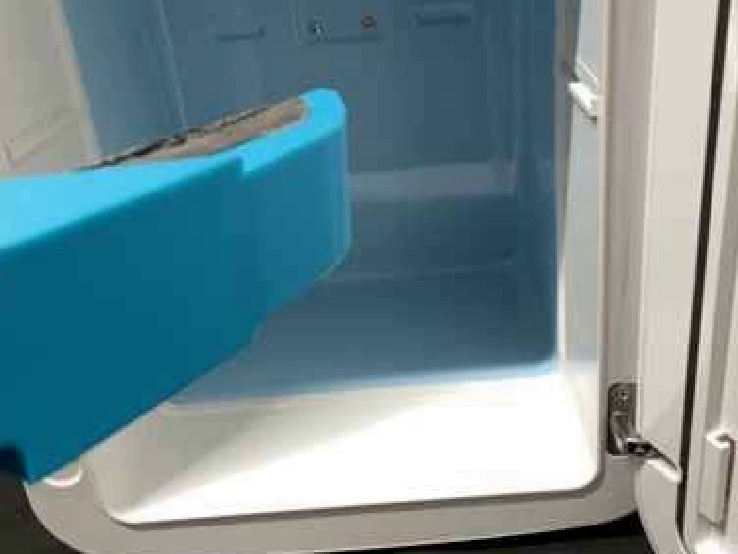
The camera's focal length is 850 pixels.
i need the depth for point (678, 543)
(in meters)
I'd estimate 0.322 m.
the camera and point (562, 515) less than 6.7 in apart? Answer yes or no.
No.
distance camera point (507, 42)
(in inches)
It's roughly 18.8 in from the lens.
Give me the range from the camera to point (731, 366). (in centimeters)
Its depth is about 27.7 cm.
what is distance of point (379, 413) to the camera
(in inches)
About 16.5 in from the camera.
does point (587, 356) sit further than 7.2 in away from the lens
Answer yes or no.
Yes.
